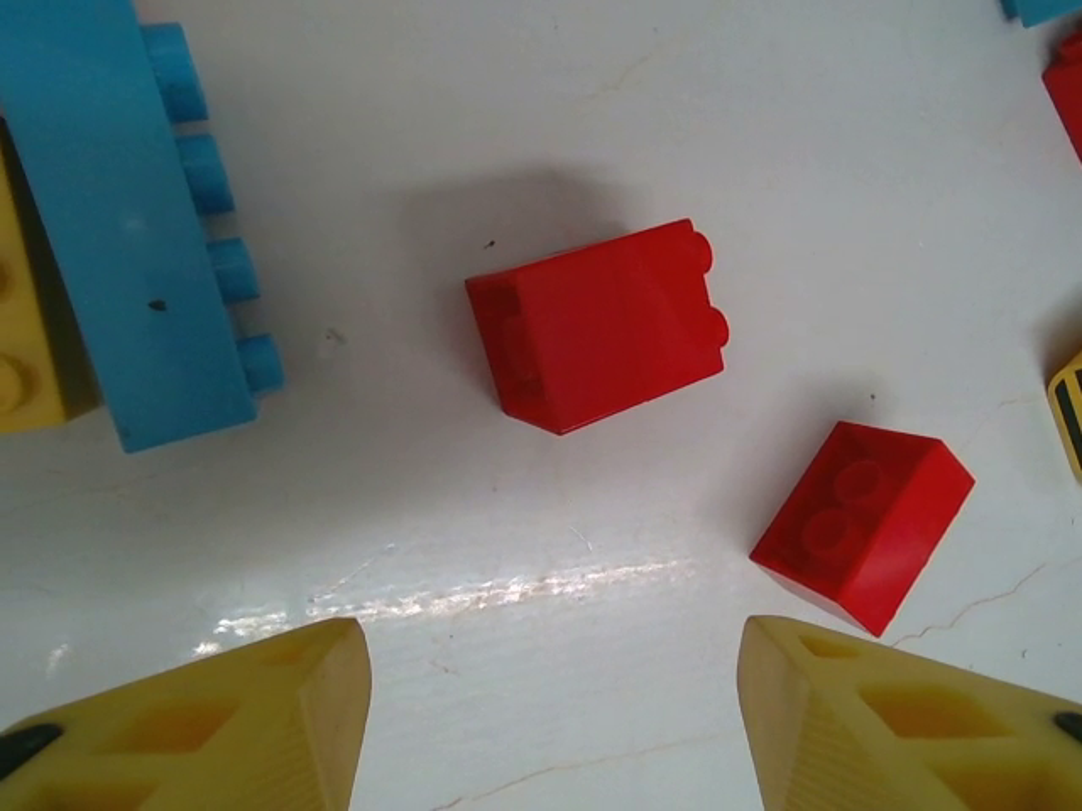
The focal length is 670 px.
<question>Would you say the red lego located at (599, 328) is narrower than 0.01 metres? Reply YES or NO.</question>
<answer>NO.</answer>
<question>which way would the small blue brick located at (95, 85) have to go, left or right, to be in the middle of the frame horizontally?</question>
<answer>Right.</answer>
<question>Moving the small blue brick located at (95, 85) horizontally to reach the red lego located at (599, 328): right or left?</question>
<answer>Right.</answer>
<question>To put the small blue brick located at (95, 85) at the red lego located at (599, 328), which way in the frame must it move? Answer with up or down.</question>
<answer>Down.</answer>
